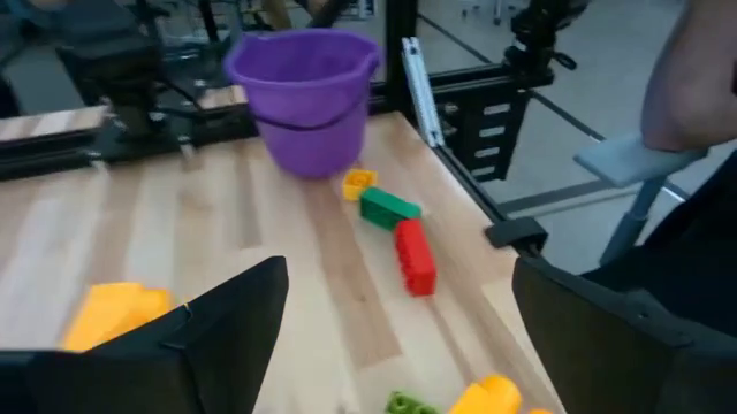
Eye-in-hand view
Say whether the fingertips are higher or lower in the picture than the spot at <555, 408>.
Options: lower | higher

higher

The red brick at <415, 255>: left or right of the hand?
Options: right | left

right

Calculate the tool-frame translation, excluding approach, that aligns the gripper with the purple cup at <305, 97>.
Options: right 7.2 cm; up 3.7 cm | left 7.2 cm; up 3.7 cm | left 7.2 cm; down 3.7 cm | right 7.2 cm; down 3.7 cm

left 7.2 cm; up 3.7 cm

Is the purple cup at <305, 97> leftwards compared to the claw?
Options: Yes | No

Yes

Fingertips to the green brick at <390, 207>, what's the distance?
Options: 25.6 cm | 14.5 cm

25.6 cm

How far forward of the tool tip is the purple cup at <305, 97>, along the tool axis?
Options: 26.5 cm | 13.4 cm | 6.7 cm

26.5 cm

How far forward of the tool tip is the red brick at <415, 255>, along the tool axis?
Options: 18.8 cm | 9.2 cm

18.8 cm

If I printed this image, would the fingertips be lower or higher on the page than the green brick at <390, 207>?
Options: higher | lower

lower

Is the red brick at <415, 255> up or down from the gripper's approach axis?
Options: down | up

down

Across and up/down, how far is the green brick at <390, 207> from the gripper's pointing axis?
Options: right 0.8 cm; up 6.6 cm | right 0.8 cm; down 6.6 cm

right 0.8 cm; down 6.6 cm

